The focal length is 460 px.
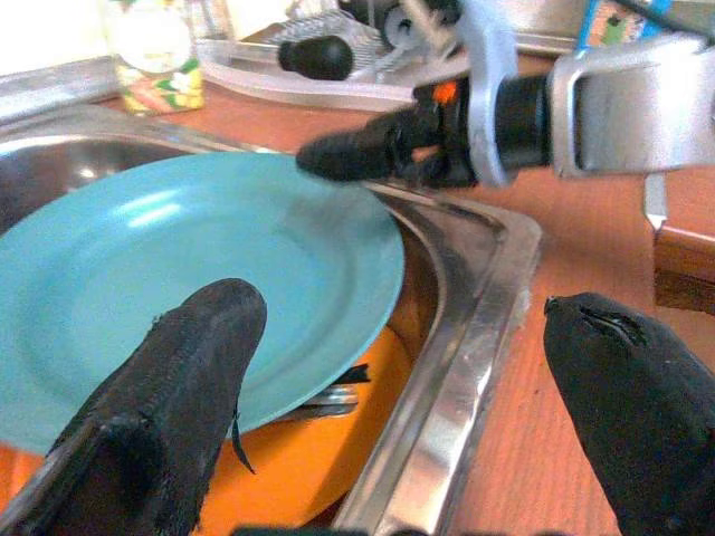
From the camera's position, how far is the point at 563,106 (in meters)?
0.177

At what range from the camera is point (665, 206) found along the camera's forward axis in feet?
1.121

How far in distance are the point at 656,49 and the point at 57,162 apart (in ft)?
1.396

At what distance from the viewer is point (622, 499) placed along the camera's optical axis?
7.5 cm

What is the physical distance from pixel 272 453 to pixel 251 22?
1.666ft

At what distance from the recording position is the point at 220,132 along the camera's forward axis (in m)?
0.419

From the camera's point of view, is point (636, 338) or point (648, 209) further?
point (648, 209)

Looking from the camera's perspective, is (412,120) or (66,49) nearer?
(412,120)

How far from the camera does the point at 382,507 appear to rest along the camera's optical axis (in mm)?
153

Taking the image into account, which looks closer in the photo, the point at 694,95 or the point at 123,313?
the point at 694,95

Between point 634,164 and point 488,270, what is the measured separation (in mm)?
96

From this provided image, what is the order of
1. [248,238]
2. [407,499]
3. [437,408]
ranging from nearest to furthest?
[407,499] < [437,408] < [248,238]

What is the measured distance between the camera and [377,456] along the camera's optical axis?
0.168m

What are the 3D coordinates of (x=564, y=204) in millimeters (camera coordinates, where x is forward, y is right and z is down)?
(328, 146, -48)

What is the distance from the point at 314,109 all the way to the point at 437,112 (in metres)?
0.304

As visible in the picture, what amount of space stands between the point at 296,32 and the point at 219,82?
0.412 feet

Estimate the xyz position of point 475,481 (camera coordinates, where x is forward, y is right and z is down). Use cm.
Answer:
(16.5, 4.1, 7.6)

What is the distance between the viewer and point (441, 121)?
205 mm

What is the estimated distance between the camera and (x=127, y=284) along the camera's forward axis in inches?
10.58

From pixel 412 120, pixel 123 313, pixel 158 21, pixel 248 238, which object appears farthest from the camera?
pixel 158 21

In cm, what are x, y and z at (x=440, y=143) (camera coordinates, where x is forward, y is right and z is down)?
(21.0, 3.6, -5.9)

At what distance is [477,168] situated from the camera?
20.0cm
